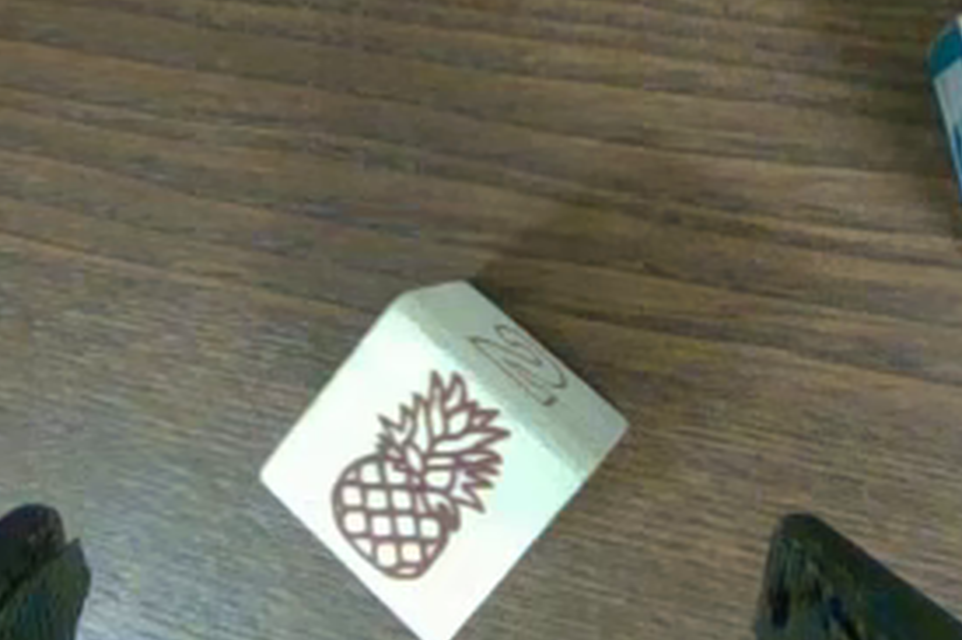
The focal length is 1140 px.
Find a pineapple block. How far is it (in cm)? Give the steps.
Position in the image: (456, 435)
Endpoints: (338, 371), (533, 536)
Span in the image = √((533 − 338)² + (536 − 371)²) = 255 px
True span ≈ 2.9 cm
Depth = focal length × true span ÷ span in the image = 1140 × 2.9 ÷ 255 = 13.0 cm
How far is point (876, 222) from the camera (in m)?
0.15
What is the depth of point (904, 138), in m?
0.15
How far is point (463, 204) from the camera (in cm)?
16.5
